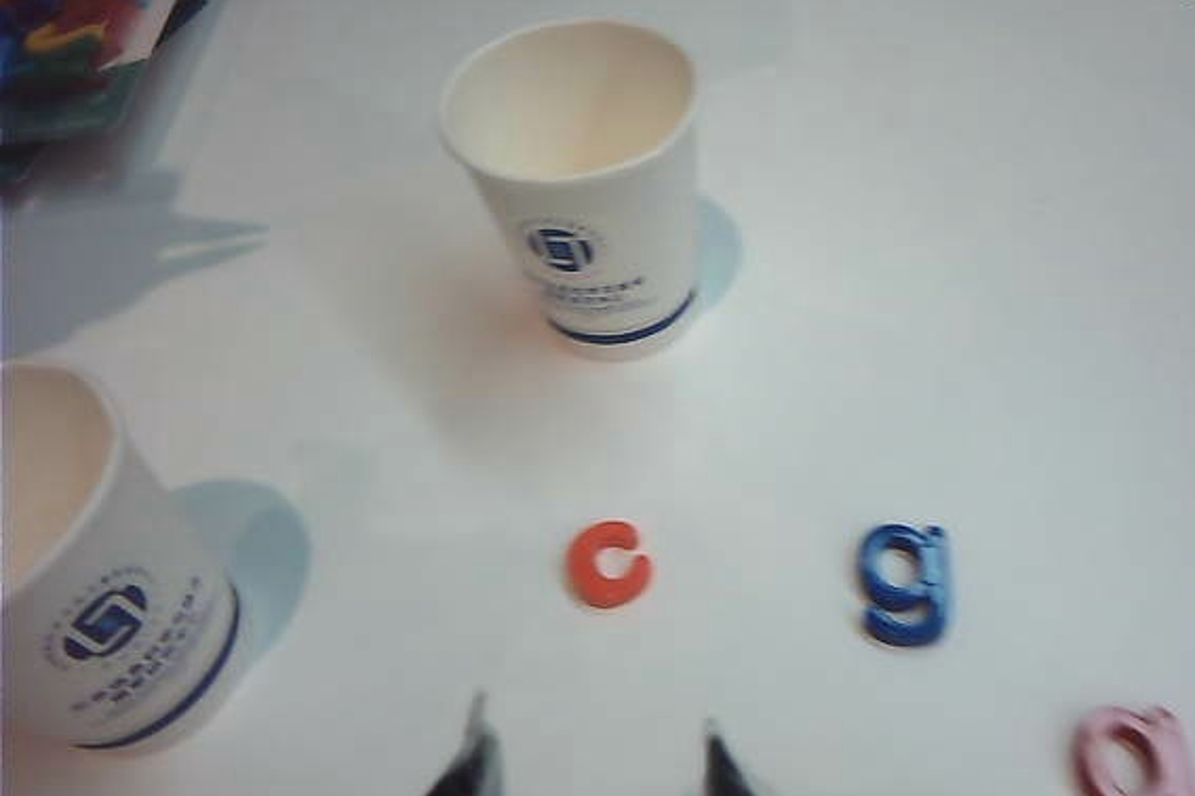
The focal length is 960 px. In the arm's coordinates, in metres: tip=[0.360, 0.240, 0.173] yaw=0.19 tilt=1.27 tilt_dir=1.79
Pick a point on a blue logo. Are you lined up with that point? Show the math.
Blue logo: pixel (110, 622)
Spot straight below the gripper: below the picture
Error right in the picture: about -0.123 m
Error up in the picture: about 0.058 m
Picture right, in the arm's axes = (cos(yaw), sin(yaw)) = (cos(0.19), sin(0.19)) = (0.982, 0.189)
Picture up, in the arm's axes = (-sin(yaw), cos(yaw)) = (-0.189, 0.982)
Move = error right * picture right + error up * picture up = -0.123 * (0.982, 0.189) + 0.058 * (-0.189, 0.982) = (-0.132, 0.034) m
New position = tip + move = (0.360, 0.240) + (-0.132, 0.034) = (0.228, 0.274) m
Distance to move = sqrt((-0.132)^2 + 0.034^2) = 0.136 m
Lined up (within 0.02 m)? 0.136 >= 0.02, so no
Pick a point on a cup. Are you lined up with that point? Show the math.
Cup: pixel (570, 116)
Spot straight below the gripper: below the picture
Error right in the picture: about -0.039 m
Error up in the picture: about 0.222 m
Picture right, in the arm's axes = (cos(yaw), sin(yaw)) = (cos(0.19), sin(0.19)) = (0.982, 0.189)
Picture up, in the arm's axes = (-sin(yaw), cos(yaw)) = (-0.189, 0.982)
Move = error right * picture right + error up * picture up = -0.039 * (0.982, 0.189) + 0.222 * (-0.189, 0.982) = (-0.080, 0.211) m
New position = tip + move = (0.360, 0.240) + (-0.080, 0.211) = (0.280, 0.451) m
Distance to move = sqrt((-0.080)^2 + 0.211^2) = 0.226 m
Lined up (within 0.02 m)? 0.226 >= 0.02, so no
